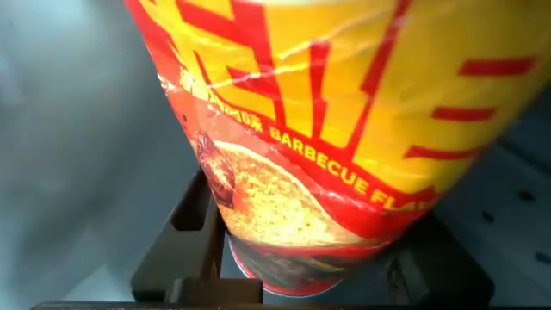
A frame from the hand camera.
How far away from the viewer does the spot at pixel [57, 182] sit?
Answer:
20.1 cm
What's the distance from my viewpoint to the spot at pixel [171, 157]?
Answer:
20.3 cm
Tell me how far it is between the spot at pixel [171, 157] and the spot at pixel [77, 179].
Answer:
7.0 cm
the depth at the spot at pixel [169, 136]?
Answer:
21.3 cm
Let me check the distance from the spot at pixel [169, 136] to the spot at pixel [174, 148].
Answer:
1.2 cm
